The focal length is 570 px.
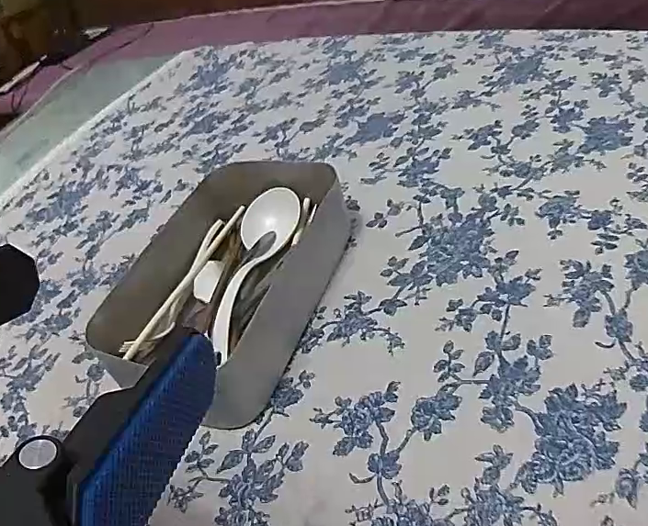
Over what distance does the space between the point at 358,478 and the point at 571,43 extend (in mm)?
587

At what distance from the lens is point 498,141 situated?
0.50 metres

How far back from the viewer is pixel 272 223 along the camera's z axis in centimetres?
45.1

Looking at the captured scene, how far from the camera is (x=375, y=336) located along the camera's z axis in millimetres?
364

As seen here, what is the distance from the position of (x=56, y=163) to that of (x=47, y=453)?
73.1cm

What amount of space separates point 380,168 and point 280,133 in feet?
0.50

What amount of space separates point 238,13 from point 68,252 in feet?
3.89

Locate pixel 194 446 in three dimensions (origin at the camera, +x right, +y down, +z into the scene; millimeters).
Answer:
(-83, 114, 334)

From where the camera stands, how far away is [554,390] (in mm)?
295

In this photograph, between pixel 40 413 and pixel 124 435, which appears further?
pixel 40 413

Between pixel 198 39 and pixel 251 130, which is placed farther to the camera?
pixel 198 39

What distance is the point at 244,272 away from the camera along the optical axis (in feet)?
1.33

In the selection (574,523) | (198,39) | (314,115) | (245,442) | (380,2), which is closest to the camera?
(574,523)

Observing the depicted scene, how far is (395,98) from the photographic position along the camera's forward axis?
0.61 metres

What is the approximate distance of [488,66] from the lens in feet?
2.03

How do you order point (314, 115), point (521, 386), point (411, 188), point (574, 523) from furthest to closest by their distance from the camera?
point (314, 115) → point (411, 188) → point (521, 386) → point (574, 523)

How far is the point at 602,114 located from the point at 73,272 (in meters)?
0.53

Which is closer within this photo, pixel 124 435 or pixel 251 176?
pixel 124 435

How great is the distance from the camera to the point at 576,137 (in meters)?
0.47

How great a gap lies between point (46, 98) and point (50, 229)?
532 mm

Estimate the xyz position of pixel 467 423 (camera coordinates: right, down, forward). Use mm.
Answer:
(75, 90, 298)

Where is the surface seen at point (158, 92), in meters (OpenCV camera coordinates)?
(-0.261, -0.249, 0.816)

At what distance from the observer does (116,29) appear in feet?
5.81
